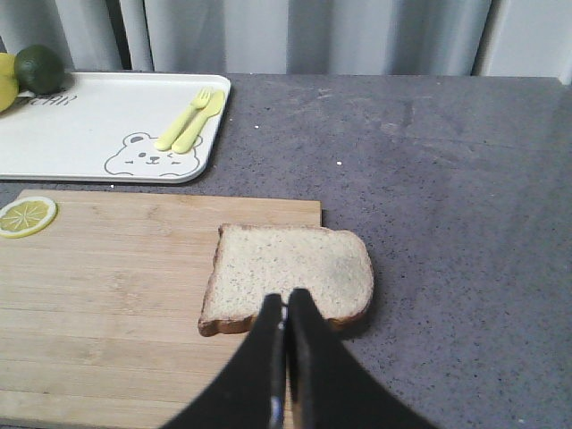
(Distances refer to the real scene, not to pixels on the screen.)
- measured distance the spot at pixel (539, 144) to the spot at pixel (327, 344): 586 millimetres
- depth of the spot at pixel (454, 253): 430 millimetres
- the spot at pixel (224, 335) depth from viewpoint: 351 millimetres
